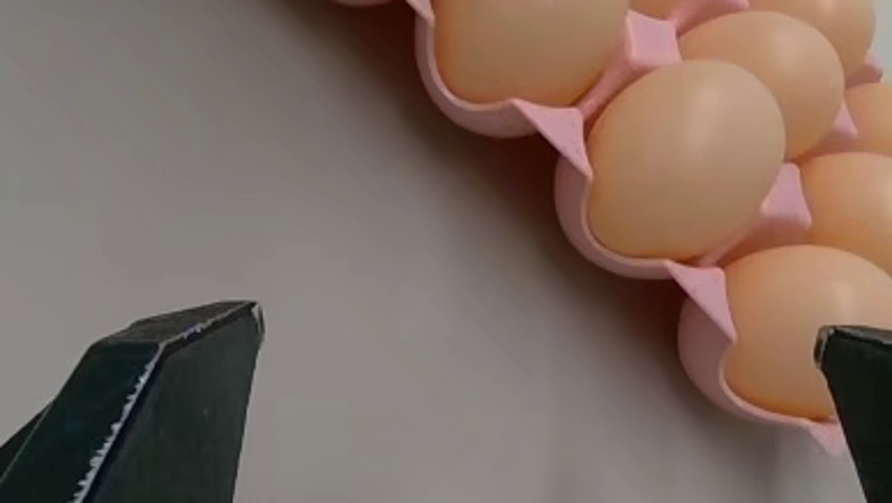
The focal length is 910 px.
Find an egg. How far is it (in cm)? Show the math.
Position in the image: (688, 146)
Opposite edges: (685, 63), (685, 257)
Size in pixels = 257 - 63 = 194 px
Physical size ~ 4.2 cm
Depth = focal length * physical size / size in pixels = 910 * 4.2 / 194 = 19.7 cm
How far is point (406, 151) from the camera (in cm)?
20.8
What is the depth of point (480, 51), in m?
0.185
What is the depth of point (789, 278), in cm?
19.5
